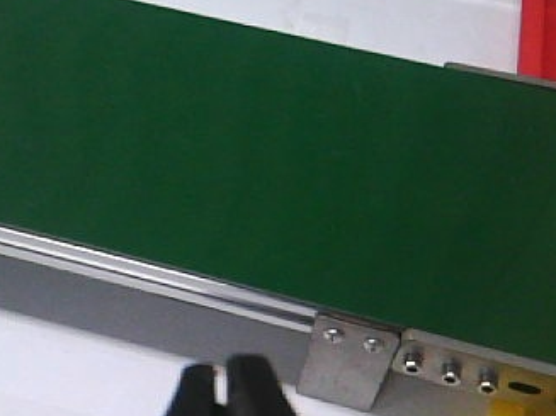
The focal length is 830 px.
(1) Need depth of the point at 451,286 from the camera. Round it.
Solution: Roughly 33 cm from the viewpoint.
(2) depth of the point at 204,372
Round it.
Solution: It's roughly 11 cm from the lens.
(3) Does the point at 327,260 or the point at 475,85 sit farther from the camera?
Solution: It's the point at 475,85.
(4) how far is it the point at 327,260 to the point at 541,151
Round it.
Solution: It's about 12 cm.
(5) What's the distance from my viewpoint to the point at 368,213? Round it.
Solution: 35 cm from the camera.
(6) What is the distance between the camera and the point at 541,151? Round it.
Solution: Around 38 cm.
